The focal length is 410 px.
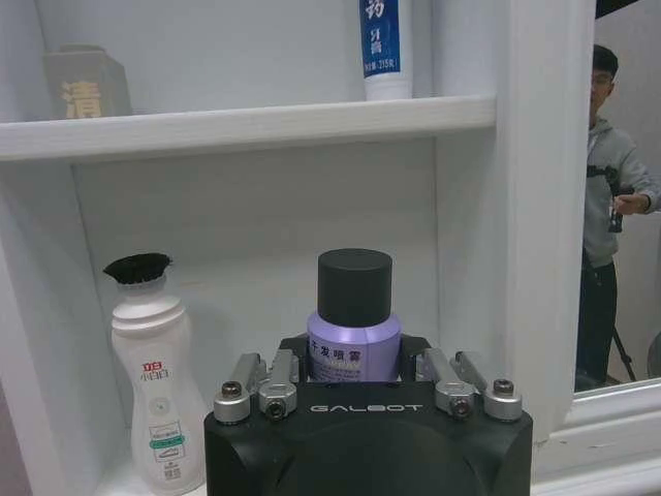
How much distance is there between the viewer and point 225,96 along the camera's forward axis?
11.36 inches

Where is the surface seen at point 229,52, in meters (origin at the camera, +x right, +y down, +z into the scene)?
(-0.071, -0.141, 0.283)

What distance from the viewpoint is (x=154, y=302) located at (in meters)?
0.229

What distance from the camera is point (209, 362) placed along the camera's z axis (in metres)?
0.327

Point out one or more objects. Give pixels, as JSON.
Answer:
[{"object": "purple bottle", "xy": [352, 333]}]

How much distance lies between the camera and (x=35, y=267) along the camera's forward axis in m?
0.223

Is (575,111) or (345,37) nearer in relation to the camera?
(575,111)

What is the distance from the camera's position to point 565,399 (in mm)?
254

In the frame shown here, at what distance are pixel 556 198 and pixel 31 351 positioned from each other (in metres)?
0.295

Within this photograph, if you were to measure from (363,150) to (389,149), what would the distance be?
0.071ft

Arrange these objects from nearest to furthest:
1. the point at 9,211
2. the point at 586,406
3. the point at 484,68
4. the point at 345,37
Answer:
the point at 9,211 → the point at 484,68 → the point at 586,406 → the point at 345,37

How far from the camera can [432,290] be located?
1.141ft

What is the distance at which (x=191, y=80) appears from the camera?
28.2cm

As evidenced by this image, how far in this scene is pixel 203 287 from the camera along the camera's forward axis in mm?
314

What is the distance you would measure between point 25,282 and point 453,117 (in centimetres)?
24.9

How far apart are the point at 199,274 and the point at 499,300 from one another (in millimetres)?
214

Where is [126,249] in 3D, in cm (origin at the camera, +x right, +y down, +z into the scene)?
(-15.1, -0.3, 29.8)
